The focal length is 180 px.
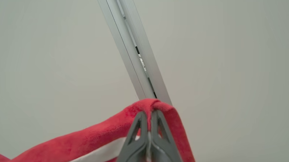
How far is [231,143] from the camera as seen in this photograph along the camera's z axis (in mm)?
387

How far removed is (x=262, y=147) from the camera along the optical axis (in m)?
0.368

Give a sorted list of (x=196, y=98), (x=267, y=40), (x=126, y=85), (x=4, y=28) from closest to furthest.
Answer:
(x=267, y=40), (x=196, y=98), (x=126, y=85), (x=4, y=28)

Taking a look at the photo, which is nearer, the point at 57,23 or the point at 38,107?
the point at 57,23

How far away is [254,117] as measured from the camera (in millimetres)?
363

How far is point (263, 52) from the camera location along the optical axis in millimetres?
337

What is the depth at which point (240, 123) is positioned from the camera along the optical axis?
1.227ft

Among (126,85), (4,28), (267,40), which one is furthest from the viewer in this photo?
(4,28)

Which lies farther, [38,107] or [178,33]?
[38,107]

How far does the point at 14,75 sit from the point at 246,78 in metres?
0.602

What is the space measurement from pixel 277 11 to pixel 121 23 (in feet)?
1.004

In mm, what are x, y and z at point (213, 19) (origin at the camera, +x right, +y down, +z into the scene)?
(136, -122, 354)

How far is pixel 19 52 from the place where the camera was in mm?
501

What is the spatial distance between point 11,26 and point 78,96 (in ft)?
0.880

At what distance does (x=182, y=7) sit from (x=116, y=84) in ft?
0.745

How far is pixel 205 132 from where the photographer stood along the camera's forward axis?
401 millimetres

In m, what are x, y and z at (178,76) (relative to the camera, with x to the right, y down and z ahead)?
(0.075, -0.009, 0.397)

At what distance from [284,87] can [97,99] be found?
0.409 metres

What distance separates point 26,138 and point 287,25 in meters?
0.728

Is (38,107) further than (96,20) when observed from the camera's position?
Yes

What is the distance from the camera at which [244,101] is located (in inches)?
14.32

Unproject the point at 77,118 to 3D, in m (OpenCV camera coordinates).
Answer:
(-0.182, 0.102, 0.490)

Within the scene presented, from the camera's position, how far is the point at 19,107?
54.0 cm
